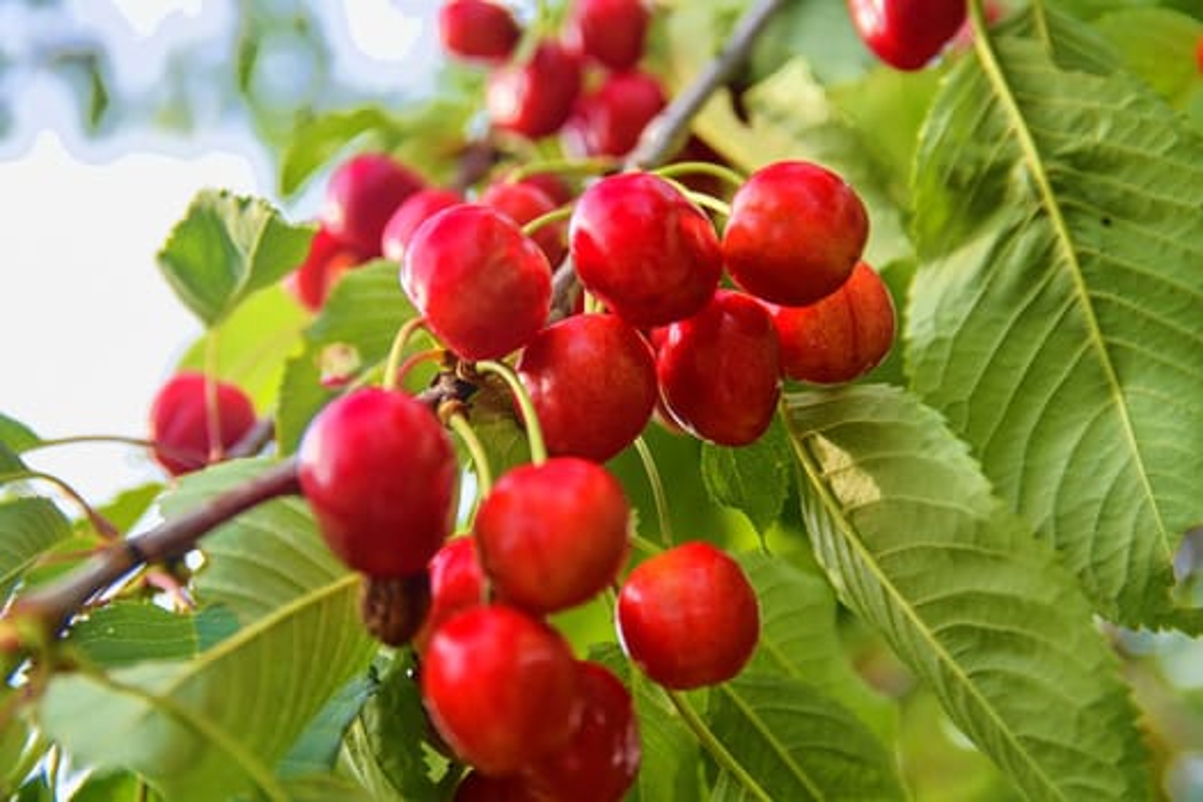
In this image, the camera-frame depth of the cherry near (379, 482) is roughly 26.2 cm.
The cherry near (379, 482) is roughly 2.2 cm across.
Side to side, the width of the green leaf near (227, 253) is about 2.5 cm.
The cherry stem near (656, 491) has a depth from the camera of 34.7 cm.
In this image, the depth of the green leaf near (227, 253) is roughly 38.9 cm.
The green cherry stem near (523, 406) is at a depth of 28.8 cm.
